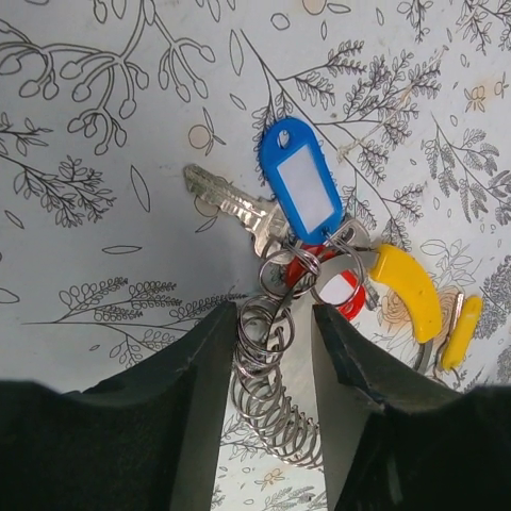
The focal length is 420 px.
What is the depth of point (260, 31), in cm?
11.9
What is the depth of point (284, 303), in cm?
15.8
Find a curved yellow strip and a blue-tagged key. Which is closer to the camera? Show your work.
Curved yellow strip: pixel (460, 338), depth ≈ 24.5 cm
Blue-tagged key: pixel (292, 159), depth ≈ 13.8 cm
Depths: 13.8 < 24.5
Answer: blue-tagged key
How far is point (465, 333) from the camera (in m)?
0.246
